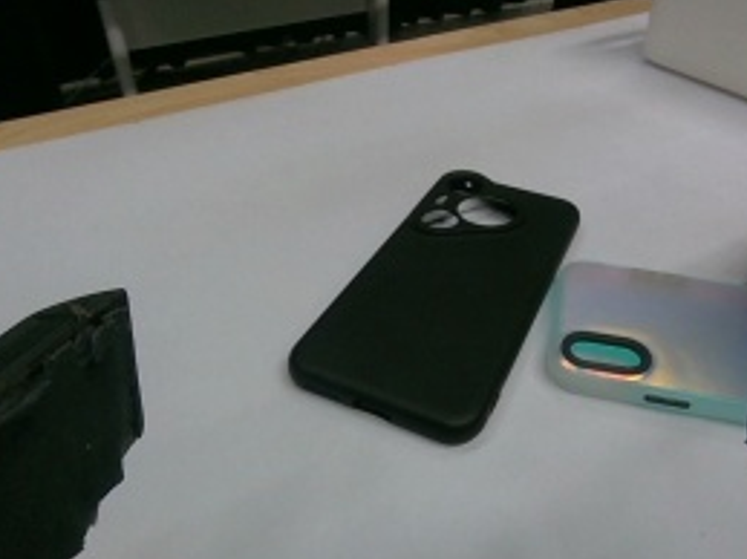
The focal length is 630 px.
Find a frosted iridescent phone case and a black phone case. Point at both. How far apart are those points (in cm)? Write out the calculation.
Frosted iridescent phone case: at (659, 335), depth: about 24.3 cm
Black phone case: at (405, 352), depth: about 23.5 cm
Offset across the image: about 9.9 cm
Depth offset = 24.3 - 23.5 = 0.8 cm
Straight-line distance = sqrt(offset across the image^2 + depth offset^2) = sqrt(9.9^2 + 0.8^2) = 9.9 cm
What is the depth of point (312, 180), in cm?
35.2
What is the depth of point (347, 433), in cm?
21.8
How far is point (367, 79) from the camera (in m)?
0.468
